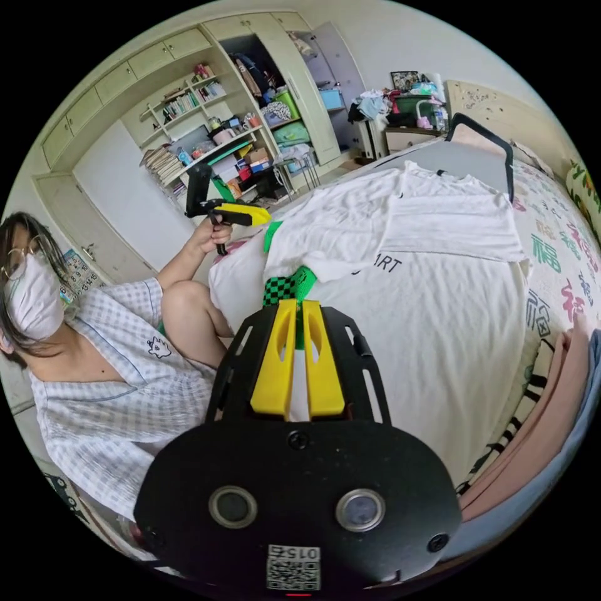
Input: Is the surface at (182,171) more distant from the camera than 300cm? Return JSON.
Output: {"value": false}
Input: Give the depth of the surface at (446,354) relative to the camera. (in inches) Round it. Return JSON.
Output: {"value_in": 6}
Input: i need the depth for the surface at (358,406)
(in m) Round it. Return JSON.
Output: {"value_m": 0.06}
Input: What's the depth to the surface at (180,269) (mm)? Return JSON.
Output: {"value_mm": 402}
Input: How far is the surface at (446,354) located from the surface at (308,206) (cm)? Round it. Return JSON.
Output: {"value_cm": 43}
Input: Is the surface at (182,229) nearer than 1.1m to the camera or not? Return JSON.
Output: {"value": false}
